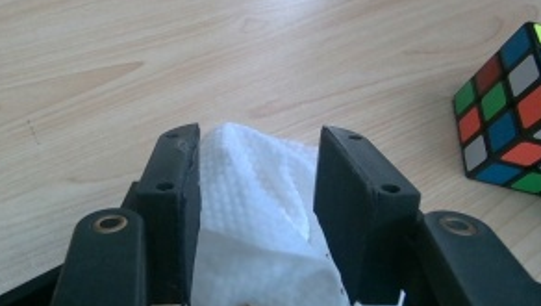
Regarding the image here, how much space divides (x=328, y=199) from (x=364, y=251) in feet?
0.075

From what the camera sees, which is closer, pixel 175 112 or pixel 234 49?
pixel 175 112

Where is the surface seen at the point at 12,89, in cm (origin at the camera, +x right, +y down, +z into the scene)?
(-12.3, -3.0, 17.7)

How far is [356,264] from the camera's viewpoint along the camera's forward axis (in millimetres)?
84

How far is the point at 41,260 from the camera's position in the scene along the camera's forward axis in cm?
14.3

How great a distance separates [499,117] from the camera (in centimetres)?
20.2

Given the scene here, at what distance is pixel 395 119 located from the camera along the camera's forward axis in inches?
8.92

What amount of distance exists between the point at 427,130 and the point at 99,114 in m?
0.171

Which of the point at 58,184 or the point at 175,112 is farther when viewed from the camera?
the point at 175,112

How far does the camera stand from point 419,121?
230mm

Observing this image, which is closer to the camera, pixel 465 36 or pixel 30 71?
pixel 30 71

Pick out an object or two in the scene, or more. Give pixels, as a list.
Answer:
- crumpled white tissue (251, 203)

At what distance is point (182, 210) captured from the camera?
0.250 ft

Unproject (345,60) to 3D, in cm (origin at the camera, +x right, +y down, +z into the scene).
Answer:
(4.3, -5.5, 24.3)

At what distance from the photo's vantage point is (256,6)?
25.2 centimetres

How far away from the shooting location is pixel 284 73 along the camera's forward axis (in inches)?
8.89

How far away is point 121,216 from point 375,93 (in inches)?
7.46

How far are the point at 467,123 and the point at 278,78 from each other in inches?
4.01
